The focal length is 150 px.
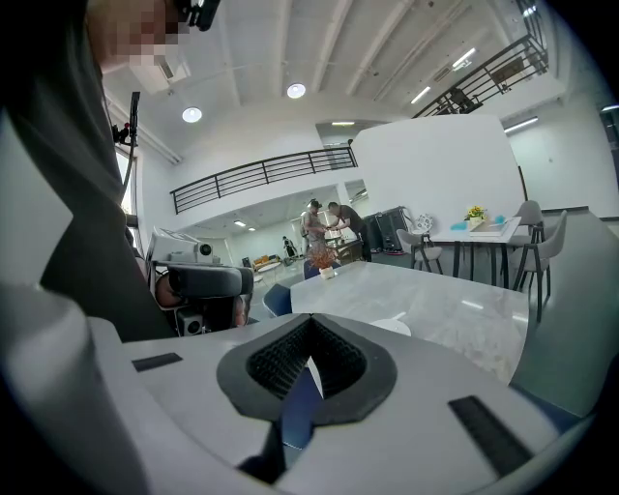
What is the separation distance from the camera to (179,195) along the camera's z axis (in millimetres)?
3436

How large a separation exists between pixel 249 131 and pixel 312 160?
228.2 centimetres

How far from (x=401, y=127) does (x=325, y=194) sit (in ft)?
10.703

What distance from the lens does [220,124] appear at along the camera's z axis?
3.513 metres

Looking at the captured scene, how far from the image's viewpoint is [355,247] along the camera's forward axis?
260.1cm

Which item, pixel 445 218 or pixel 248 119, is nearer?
pixel 445 218

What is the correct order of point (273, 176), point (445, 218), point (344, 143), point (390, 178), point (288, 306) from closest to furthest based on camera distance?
point (288, 306) → point (445, 218) → point (390, 178) → point (273, 176) → point (344, 143)

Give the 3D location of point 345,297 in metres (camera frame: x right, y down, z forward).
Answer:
(0.171, 0.266, 0.687)

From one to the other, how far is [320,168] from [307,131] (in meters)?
1.425

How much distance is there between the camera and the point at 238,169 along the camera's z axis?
3.775 m

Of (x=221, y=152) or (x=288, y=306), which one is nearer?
(x=288, y=306)

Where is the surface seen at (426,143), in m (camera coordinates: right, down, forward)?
(2.295, -1.999, 2.129)

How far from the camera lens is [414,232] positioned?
2.916 metres

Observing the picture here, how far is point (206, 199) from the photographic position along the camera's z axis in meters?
3.662

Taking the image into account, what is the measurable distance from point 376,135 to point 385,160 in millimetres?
753

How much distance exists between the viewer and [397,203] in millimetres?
3375

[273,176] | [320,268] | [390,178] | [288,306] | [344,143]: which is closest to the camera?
[288,306]

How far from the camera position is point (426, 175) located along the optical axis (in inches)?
95.01

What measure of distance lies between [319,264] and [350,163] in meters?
4.754

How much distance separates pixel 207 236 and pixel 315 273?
19.228 feet

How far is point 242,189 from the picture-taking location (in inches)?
150.91

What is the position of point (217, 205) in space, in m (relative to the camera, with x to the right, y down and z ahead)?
(-2.678, -1.084, 3.686)

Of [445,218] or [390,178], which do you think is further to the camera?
[390,178]
